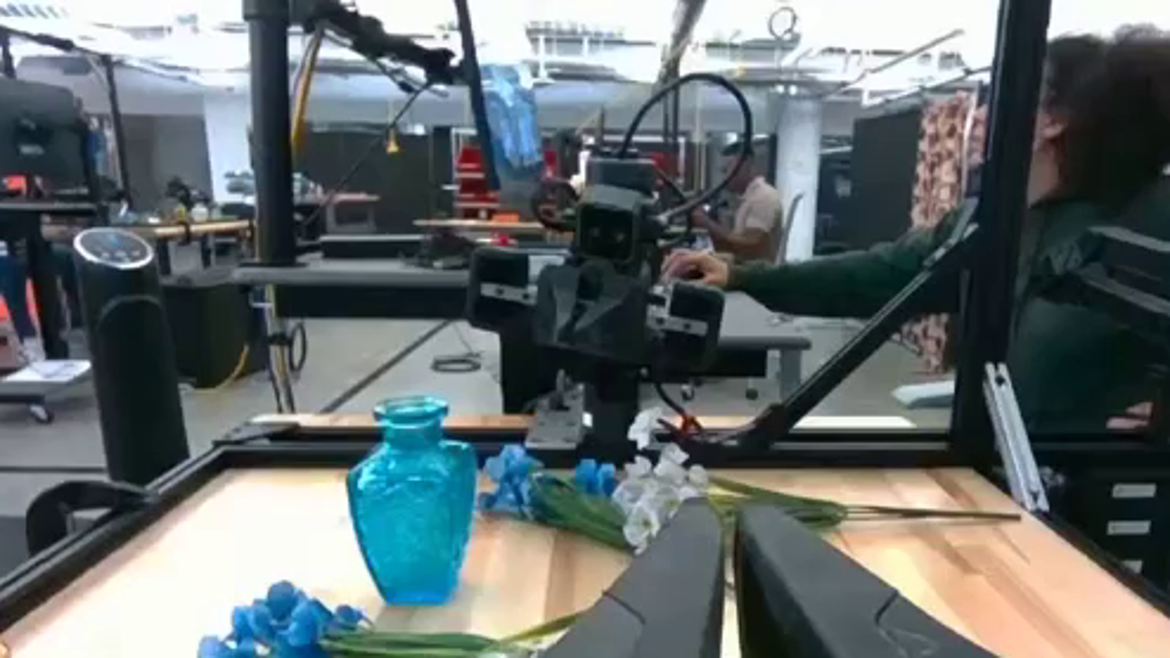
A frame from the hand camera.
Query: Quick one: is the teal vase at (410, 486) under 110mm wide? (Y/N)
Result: Y
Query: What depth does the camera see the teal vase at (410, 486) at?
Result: approx. 469mm
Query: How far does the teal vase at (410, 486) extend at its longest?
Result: approx. 131mm
